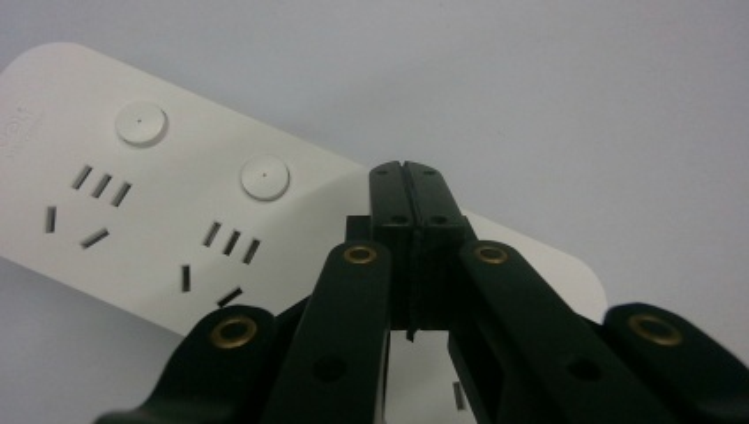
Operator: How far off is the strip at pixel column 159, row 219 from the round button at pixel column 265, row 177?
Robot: My estimate is 3.3 cm.
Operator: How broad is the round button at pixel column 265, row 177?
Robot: I'd say 1.5 cm.
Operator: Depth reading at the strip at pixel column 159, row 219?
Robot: The camera is 11.4 cm from the strip at pixel column 159, row 219.
